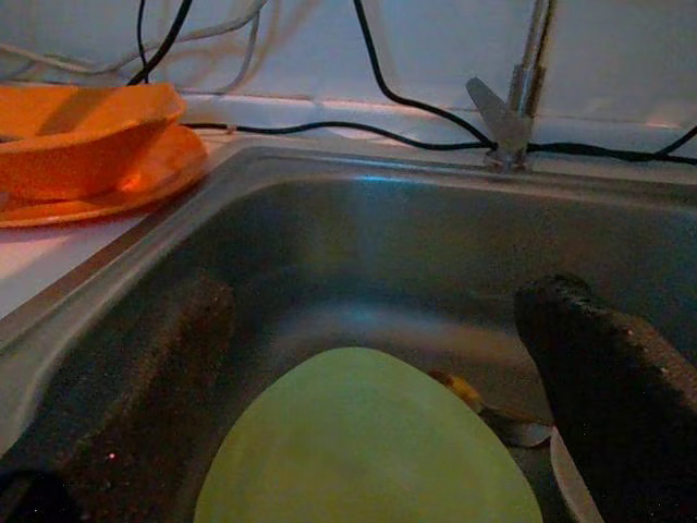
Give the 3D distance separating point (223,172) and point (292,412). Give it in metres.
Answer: about 0.215 metres
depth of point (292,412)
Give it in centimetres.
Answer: about 36.3 centimetres
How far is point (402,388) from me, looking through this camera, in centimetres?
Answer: about 38.6 centimetres
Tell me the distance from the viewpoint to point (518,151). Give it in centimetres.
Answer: about 39.7 centimetres
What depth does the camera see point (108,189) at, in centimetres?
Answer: about 33.2 centimetres
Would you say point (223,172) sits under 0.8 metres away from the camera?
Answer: yes
